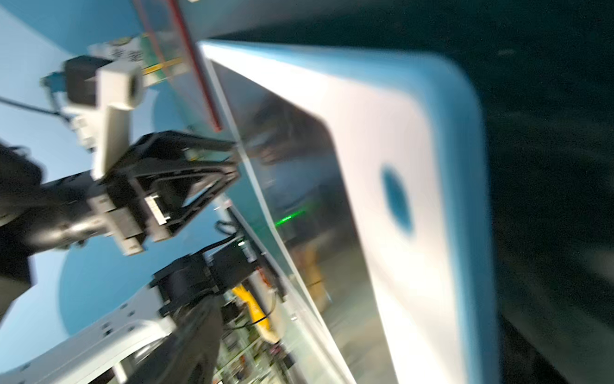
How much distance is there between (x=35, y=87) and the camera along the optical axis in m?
0.563

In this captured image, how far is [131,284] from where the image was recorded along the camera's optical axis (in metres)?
0.840

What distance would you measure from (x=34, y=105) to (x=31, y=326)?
45.8cm

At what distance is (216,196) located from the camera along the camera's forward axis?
28.5cm

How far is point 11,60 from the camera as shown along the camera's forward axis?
53.2 cm

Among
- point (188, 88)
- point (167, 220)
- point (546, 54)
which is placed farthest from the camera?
point (188, 88)

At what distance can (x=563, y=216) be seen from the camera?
73 millimetres

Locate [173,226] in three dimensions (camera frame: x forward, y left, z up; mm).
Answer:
(288, 114, -25)

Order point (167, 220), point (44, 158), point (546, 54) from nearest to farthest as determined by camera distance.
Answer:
point (546, 54)
point (167, 220)
point (44, 158)

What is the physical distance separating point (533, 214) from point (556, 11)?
1.89 inches

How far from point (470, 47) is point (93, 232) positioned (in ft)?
1.069

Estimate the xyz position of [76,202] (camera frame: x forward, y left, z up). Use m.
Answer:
(0.278, 0.188, -0.005)

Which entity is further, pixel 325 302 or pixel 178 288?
pixel 178 288

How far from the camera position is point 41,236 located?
29.4 cm

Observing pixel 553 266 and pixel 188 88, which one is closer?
pixel 553 266

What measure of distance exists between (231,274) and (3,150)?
34.9cm

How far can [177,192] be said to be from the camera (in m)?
0.278

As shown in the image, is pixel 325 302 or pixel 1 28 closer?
pixel 325 302

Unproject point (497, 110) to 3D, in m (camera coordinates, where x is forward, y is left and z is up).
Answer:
(0.073, -0.049, 0.019)

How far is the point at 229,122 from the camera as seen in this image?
297 mm

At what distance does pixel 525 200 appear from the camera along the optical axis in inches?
3.11

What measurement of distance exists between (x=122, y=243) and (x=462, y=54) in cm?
28.6
